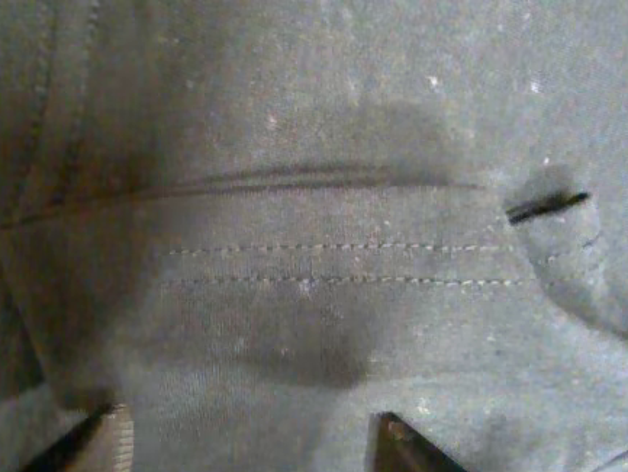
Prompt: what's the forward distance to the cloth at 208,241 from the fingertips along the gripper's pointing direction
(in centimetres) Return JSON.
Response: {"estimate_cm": 1.9}

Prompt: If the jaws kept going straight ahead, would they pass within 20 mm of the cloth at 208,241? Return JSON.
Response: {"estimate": false}

